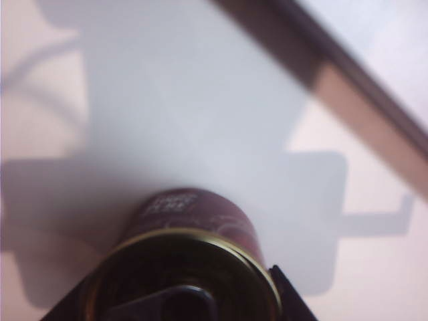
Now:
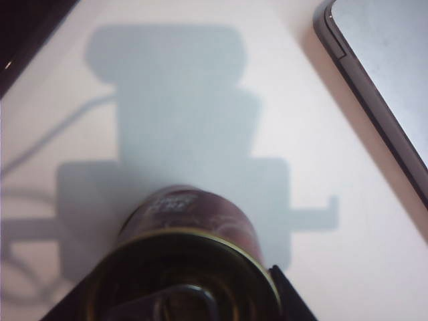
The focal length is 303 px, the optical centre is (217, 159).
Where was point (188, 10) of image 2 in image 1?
out of view
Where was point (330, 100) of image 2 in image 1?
out of view
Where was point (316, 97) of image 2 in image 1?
out of view
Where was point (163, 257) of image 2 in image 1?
on the gripper
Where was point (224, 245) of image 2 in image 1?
moved
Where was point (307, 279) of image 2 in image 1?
out of view
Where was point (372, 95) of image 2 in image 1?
out of view
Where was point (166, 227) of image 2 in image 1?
on the gripper
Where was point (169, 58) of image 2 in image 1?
out of view
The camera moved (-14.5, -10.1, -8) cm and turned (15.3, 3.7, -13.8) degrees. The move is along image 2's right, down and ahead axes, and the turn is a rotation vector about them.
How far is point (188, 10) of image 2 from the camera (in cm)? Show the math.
In image 1: out of view, so can't triangulate
Depth by eye ≈ 16.8 cm
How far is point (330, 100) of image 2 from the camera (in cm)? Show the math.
In image 1: out of view, so can't triangulate
Depth by eye ≈ 17.5 cm
